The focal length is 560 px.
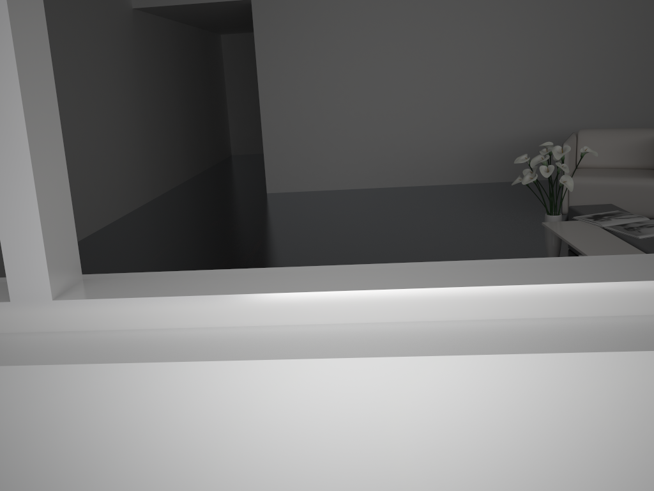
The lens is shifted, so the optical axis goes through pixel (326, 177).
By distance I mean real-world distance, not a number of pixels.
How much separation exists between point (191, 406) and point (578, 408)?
924 millimetres

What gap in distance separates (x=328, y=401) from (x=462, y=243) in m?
3.14

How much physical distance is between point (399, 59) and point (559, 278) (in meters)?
5.68

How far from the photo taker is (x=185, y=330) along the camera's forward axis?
996mm

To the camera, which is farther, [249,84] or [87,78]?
[249,84]

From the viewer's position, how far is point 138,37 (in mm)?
6687

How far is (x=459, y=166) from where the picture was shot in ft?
21.6

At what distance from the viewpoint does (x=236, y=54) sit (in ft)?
34.5

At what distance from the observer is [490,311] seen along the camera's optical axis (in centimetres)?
96

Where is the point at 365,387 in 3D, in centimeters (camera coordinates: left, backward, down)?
(-9, -134, 50)

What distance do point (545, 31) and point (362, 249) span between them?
3.62 m

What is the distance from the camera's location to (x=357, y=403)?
1353 millimetres

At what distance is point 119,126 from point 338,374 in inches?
210

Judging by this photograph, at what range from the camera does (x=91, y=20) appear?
18.2 ft

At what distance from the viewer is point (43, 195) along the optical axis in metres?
1.01

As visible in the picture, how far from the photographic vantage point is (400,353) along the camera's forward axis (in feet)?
2.84

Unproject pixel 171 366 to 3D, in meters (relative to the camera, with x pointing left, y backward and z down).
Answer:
(0.38, -1.37, 0.46)

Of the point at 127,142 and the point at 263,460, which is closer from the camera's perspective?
the point at 263,460

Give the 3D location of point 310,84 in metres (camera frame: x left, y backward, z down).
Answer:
(0.19, -6.55, -1.09)

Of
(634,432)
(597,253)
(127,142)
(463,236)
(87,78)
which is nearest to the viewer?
(634,432)

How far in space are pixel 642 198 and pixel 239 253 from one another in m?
3.20

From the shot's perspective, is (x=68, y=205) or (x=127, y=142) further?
(x=127, y=142)

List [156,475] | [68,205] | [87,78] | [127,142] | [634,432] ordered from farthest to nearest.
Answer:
[127,142], [87,78], [156,475], [634,432], [68,205]
